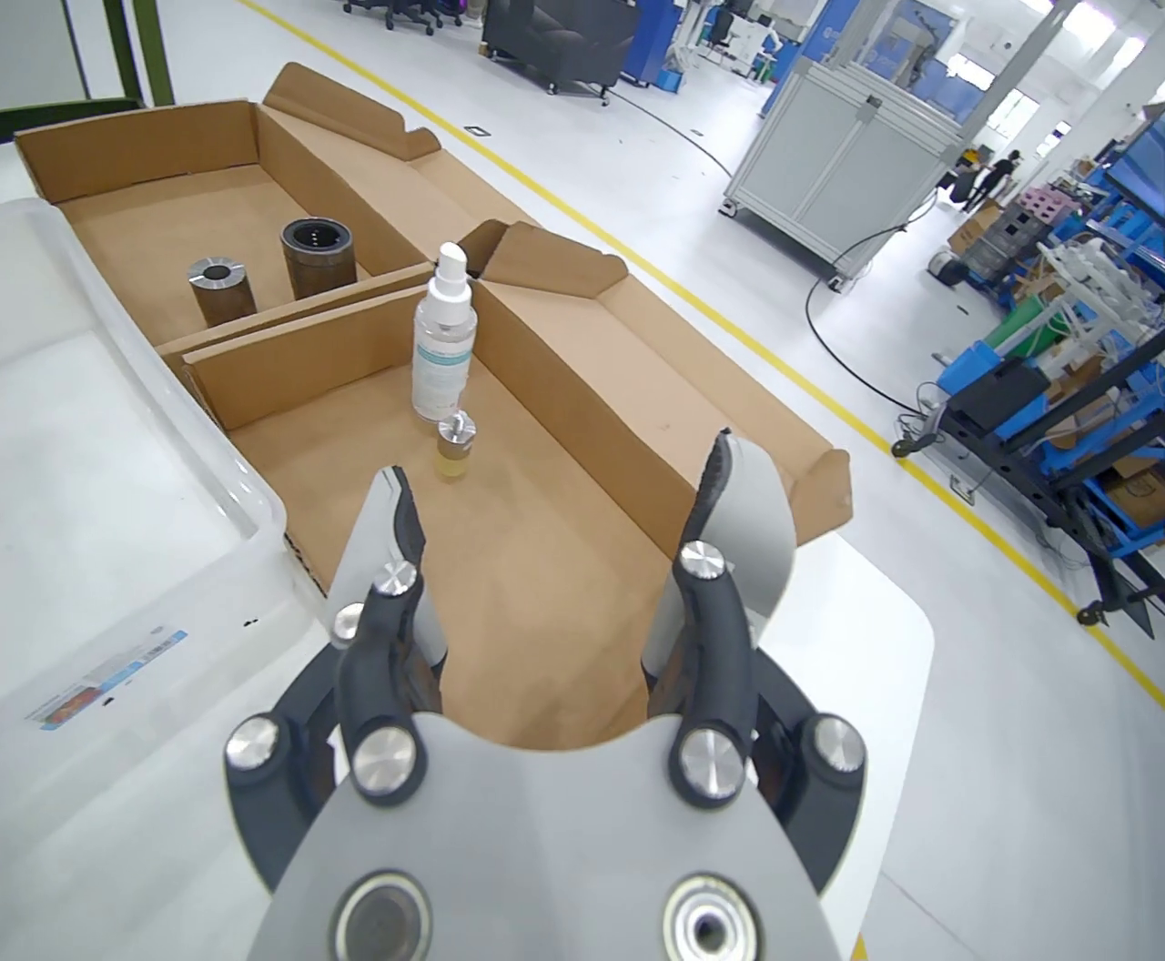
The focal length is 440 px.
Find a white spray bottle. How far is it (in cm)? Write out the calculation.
Position in the image: (442, 325)
Opposite edges: (414, 327), (473, 338)
Span in pixels = √((473 - 414)² + (338 - 327)²) = 60 px
Actual span ≈ 3.8 cm
Depth = focal length · actual span / span in pixels = 440 · 3.8 / 60 = 27.9 cm
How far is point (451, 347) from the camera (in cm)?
28.7
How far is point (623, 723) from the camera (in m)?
0.258
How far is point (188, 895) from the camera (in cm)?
17.6
